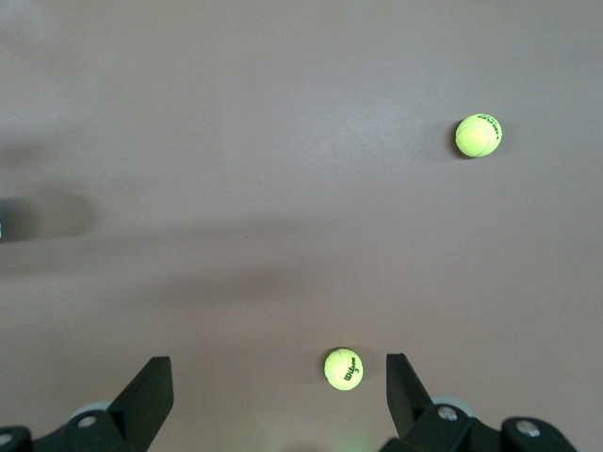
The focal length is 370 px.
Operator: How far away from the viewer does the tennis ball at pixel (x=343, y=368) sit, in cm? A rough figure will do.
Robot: 62 centimeters
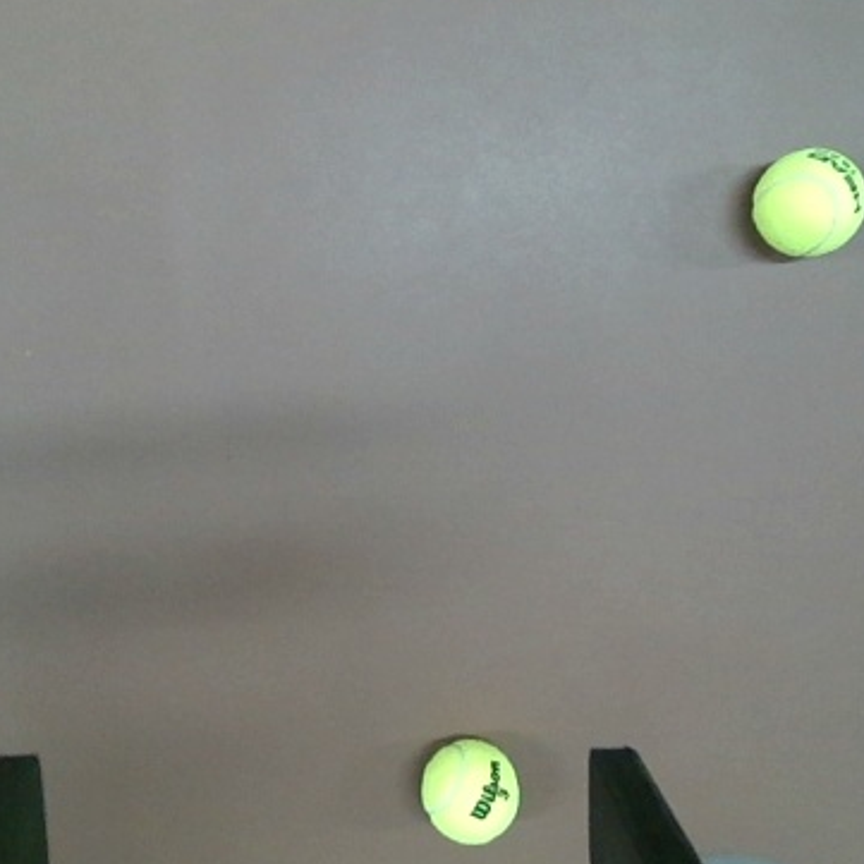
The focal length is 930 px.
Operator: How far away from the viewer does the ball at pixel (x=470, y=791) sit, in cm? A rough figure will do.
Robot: 62 centimeters
